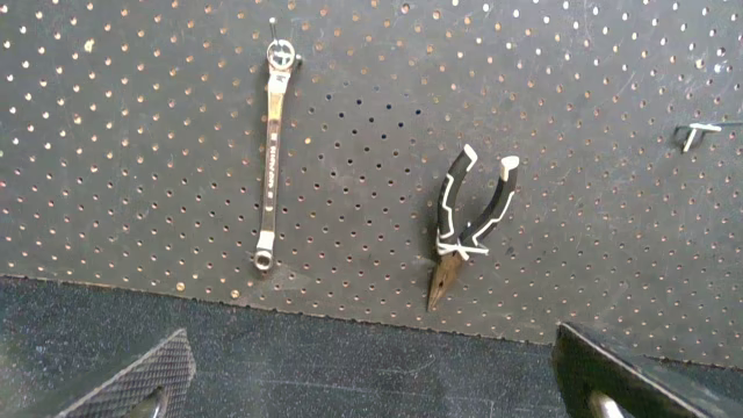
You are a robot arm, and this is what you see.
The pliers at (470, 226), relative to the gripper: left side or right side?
Should be right.
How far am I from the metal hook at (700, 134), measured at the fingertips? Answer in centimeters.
About 39.7 centimeters.
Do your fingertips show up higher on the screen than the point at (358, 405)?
Yes.
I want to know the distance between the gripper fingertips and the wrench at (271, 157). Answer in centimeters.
I estimate 24.5 centimeters.
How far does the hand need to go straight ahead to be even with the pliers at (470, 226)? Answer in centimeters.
Estimated 22.5 centimeters.
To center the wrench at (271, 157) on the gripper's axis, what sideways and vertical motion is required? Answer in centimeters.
Move 9.2 centimeters left and 2.7 centimeters down.
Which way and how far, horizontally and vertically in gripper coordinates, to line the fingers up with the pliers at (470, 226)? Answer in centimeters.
It's 8.0 centimeters right and 8.7 centimeters down.
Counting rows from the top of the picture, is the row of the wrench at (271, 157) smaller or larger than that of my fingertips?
The row number is smaller for the wrench at (271, 157).
